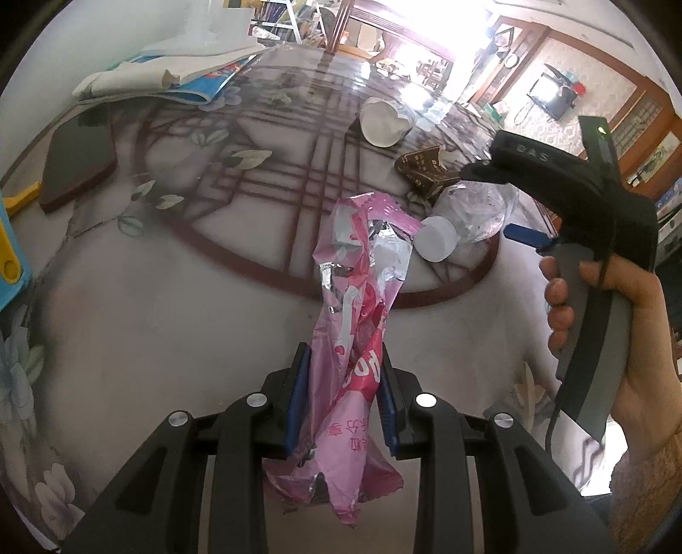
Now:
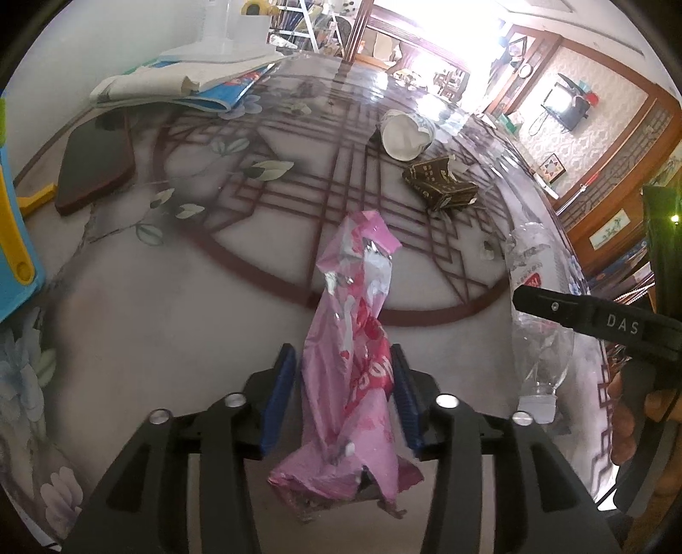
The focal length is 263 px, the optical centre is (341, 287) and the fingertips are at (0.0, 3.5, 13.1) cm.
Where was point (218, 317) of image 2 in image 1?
[199, 306]
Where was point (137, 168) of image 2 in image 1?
[119, 162]
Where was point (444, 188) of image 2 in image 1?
[435, 176]
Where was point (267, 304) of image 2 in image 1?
[246, 291]
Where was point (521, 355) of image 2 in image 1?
[506, 337]
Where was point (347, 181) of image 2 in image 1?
[326, 168]
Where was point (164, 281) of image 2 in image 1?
[146, 271]
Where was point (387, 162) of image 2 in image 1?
[366, 148]
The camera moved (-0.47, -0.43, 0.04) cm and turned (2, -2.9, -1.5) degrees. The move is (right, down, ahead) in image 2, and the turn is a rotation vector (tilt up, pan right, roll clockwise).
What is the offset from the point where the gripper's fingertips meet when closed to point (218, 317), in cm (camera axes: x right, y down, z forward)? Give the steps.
In image 1: (199, 306)
Lens distortion: too large to triangulate
Depth by eye ≈ 12.5 cm
Right of the camera ≈ -6.4 cm
Down from the camera ≈ 1.6 cm
From the fingertips = (right, down, depth) - fingertips = (-6.4, 1.6, 12.5) - (0.0, 3.5, 13.1) = (-6.4, -1.9, -0.6) cm
If I closed now, would that point be between the fingertips? no
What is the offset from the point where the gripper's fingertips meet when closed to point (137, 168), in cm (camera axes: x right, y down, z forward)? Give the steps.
In image 1: (119, 162)
Lens distortion: too large to triangulate
Depth by eye ≈ 15.0 cm
Right of the camera ≈ -16.7 cm
Down from the camera ≈ -9.7 cm
From the fingertips = (right, down, depth) - fingertips = (-16.7, -9.7, 15.0) - (0.0, 3.5, 13.1) = (-16.7, -13.2, 1.9) cm
If I closed now, would that point be between the fingertips? no
